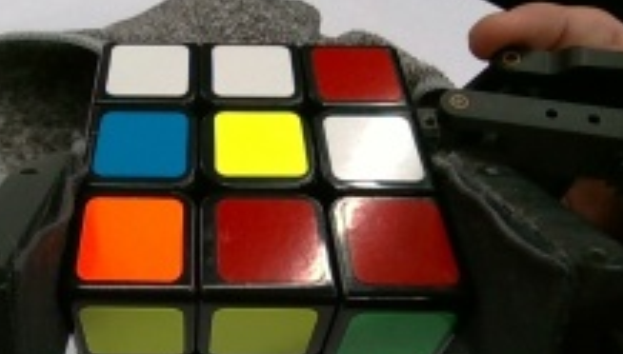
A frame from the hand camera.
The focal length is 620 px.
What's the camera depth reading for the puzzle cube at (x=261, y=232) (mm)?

about 90 mm

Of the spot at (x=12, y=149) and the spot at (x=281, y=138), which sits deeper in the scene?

the spot at (x=12, y=149)

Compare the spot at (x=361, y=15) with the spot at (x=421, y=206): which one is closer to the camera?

the spot at (x=421, y=206)

